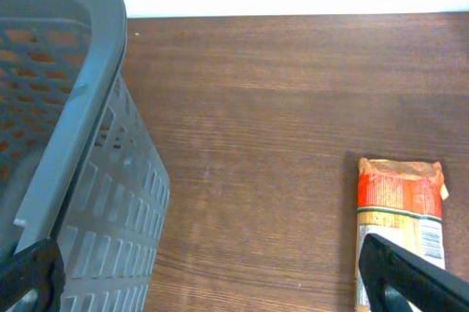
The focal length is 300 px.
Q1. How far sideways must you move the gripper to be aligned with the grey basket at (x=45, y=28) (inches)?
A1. Left: 5.0 inches

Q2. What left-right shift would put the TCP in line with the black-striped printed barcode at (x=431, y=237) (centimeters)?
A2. Right: 22.8 centimeters

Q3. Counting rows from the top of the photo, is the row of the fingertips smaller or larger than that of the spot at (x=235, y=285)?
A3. Smaller

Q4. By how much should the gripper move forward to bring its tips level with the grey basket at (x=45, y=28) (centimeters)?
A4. 17.2 centimeters

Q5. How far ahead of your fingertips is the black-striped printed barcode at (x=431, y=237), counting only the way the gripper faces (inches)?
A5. 6.7 inches

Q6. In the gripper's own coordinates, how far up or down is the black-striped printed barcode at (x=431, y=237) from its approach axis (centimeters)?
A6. Down: 15.2 centimeters

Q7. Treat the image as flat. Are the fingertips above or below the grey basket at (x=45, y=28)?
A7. Below

